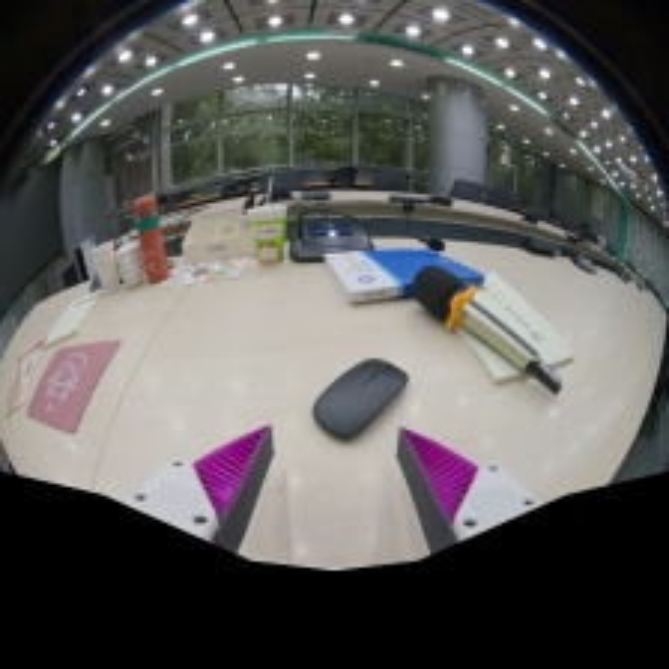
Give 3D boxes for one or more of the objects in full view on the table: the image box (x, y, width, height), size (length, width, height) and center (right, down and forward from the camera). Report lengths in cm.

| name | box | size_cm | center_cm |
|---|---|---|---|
| black computer mouse | [314, 358, 95, 81] | [10.2, 5.2, 2.0] | [2.6, 6.3, 25.7] |

